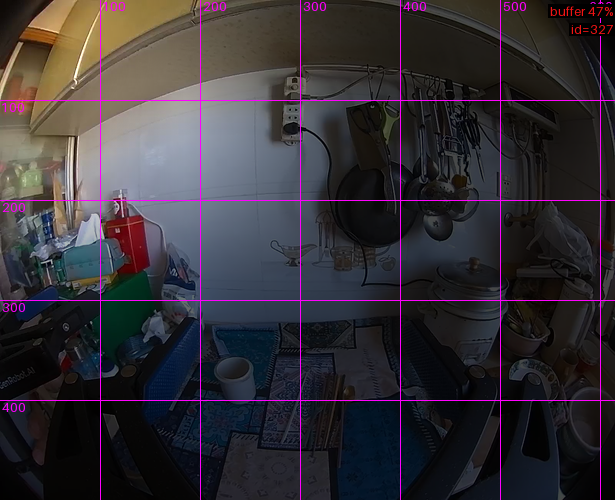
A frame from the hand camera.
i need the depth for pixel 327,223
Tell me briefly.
65.6 centimetres.
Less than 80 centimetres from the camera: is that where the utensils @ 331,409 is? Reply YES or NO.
YES.
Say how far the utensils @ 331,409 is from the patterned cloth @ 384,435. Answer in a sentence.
That's roughly 14.2 centimetres.
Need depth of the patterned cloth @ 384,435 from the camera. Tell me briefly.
About 37.2 centimetres.
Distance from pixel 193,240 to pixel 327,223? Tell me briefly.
41.6 centimetres or so.
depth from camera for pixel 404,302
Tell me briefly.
70.6 centimetres, roughly.
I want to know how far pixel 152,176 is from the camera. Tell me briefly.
Around 64.4 centimetres.
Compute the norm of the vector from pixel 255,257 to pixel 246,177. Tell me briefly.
23.6 centimetres or so.
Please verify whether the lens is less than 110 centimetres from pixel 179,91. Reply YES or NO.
YES.
